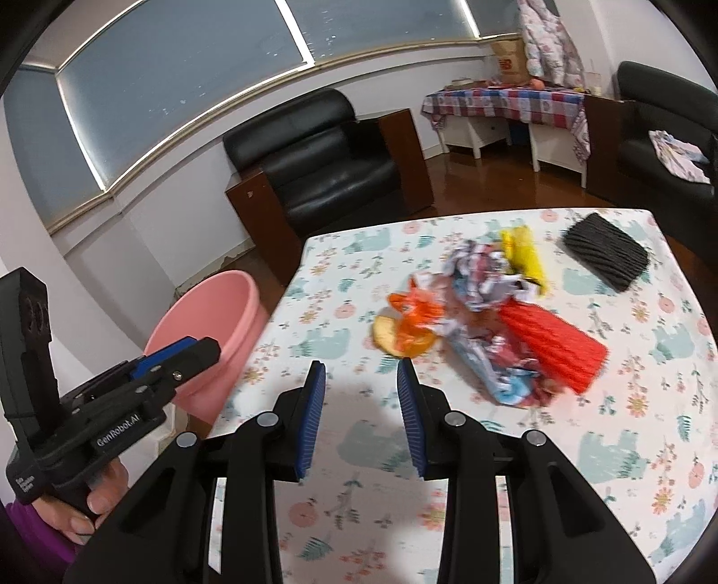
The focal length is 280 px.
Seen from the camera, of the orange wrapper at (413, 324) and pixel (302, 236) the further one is pixel (302, 236).
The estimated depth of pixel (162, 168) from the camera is 1276mm.
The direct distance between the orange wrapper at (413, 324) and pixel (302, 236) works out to 1068mm.
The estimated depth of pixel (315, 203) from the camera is 1130mm.
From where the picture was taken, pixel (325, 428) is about 207mm away.
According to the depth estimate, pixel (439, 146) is 2013mm from the camera.
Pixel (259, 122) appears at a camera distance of 1332mm.
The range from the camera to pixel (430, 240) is 333mm.
